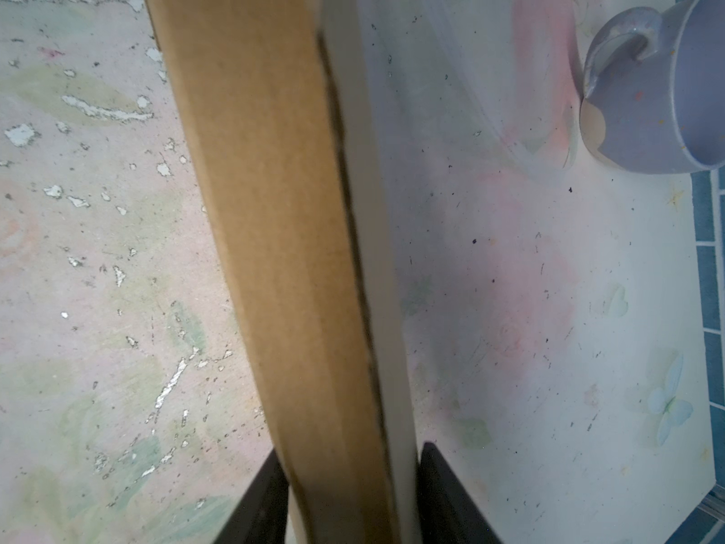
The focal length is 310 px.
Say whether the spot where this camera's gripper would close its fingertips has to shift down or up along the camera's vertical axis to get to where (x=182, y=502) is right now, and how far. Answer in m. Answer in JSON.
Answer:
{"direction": "down", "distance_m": 0.091}

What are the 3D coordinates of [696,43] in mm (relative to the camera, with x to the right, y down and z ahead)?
(273, -176, 271)

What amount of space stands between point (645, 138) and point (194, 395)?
0.371 metres

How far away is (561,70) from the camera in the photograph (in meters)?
0.288

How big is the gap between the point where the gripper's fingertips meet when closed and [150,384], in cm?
15.7

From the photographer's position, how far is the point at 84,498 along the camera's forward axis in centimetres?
17.5

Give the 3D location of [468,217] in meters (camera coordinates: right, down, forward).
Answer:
(0.089, -0.042, 0.265)

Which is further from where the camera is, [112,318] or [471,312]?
[471,312]

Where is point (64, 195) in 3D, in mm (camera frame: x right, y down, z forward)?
(-162, -39, 161)

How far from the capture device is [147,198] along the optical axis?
6.91 inches

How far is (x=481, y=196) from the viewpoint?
0.268 m

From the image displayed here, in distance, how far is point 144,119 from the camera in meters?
0.172

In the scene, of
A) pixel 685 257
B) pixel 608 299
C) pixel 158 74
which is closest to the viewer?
pixel 158 74

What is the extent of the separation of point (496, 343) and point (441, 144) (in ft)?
0.570

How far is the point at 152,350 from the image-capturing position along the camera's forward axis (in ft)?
0.599

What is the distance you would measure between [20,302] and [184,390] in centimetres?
9.5

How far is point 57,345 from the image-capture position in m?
0.164

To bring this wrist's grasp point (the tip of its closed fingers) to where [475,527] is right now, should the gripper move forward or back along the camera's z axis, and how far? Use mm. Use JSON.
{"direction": "back", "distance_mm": 29}

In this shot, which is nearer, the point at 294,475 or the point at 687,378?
the point at 294,475

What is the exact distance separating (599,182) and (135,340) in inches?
16.51

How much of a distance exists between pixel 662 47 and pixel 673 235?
24.7 cm

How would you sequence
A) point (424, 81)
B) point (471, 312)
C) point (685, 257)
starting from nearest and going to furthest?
point (424, 81), point (471, 312), point (685, 257)

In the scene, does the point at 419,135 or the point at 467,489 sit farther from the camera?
the point at 467,489

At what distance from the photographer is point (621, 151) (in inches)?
10.59

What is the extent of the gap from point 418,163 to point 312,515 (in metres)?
0.221

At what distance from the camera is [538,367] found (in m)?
0.315

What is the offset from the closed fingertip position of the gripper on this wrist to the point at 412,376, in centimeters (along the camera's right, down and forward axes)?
(4.6, 2.9, 16.6)
